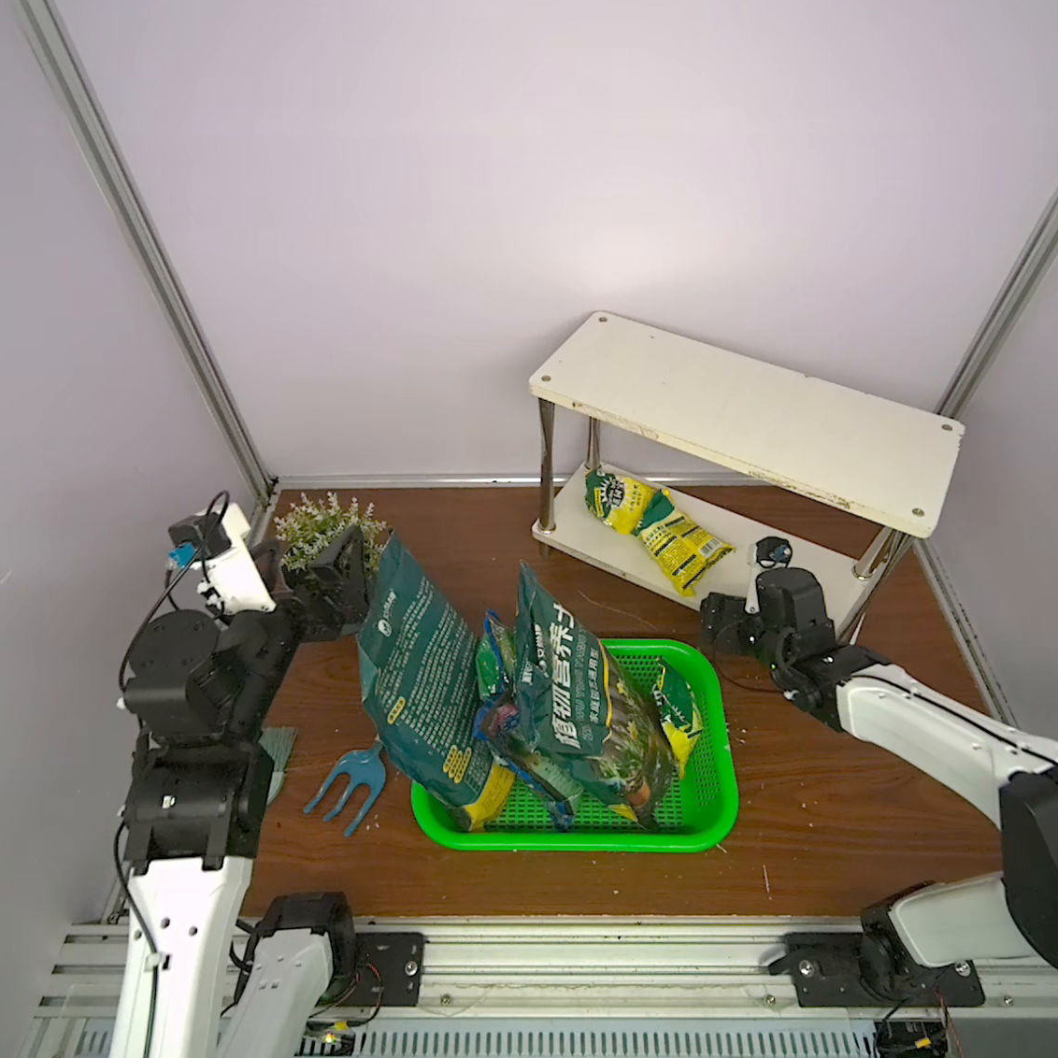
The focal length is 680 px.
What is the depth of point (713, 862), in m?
0.820
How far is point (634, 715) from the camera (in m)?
0.775
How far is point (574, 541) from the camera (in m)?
1.067
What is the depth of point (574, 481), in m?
1.162
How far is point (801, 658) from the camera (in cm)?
69.0
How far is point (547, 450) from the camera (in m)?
0.949
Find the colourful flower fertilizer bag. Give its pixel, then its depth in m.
(497, 667), 0.782 m
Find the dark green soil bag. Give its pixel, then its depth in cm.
(423, 693), 72.6 cm
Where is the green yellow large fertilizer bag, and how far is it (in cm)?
(577, 699), 72.6 cm
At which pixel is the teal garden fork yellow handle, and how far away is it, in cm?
(350, 764), 88.8 cm
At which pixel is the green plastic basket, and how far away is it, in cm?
(522, 818), 85.3 cm
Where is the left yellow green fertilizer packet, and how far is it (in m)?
(631, 506), 1.068 m
